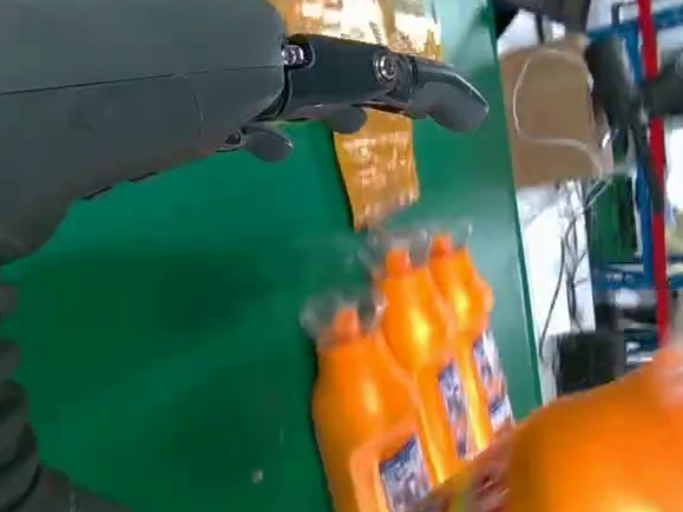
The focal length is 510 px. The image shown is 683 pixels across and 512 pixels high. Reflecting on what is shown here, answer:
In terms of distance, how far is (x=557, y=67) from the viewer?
724 millimetres

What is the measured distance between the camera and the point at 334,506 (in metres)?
0.373

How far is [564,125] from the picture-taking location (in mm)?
737

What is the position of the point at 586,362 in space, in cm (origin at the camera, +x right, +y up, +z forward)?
(46.7, -20.3, 94.2)

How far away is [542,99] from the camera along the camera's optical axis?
741mm

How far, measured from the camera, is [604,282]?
244.3cm

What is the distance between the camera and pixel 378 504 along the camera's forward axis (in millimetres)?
355

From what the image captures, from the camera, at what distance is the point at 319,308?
38.3 centimetres

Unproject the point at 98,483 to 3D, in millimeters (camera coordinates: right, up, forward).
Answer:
(-121, -113, 254)

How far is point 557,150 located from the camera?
746mm

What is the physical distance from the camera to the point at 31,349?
232 mm

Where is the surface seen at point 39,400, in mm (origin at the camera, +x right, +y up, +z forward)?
(-138, -66, 234)
